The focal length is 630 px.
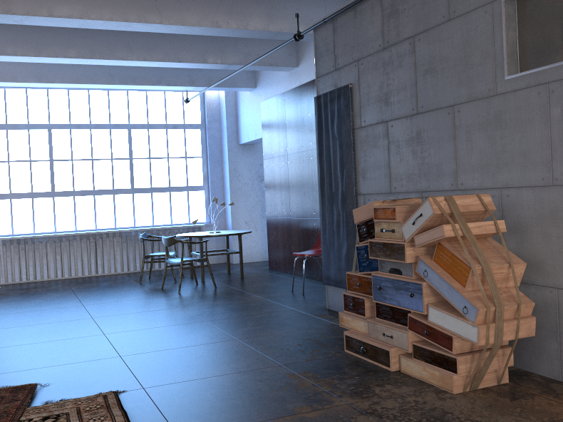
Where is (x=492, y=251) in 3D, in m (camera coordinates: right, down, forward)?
(1.44, 0.28, 4.29)

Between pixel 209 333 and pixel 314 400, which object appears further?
pixel 209 333

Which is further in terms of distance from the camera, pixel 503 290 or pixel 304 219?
pixel 304 219

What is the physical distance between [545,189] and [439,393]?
5.12ft

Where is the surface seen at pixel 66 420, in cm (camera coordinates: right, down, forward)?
(-134, 131, 397)

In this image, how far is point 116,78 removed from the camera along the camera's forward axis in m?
11.1

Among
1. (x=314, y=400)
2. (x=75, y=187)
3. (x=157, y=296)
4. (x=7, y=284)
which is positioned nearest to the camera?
(x=314, y=400)

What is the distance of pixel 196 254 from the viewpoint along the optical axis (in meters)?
10.8

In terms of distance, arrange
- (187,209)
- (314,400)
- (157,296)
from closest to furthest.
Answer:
(314,400)
(157,296)
(187,209)

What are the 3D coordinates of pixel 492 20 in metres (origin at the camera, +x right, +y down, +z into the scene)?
(1.58, -1.43, 4.68)

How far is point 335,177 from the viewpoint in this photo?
7050mm

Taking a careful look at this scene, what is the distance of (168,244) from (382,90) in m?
4.70

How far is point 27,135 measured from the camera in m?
12.2

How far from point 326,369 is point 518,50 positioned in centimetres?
279

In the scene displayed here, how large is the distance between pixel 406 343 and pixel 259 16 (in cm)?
493

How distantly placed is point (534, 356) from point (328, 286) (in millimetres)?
3204

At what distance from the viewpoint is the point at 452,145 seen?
5189mm

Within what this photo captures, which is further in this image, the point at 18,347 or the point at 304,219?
the point at 304,219

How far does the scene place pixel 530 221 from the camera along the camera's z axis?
4447mm

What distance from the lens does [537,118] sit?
433 cm

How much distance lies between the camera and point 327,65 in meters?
7.16

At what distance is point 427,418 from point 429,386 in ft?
2.00

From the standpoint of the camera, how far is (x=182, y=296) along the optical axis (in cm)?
902
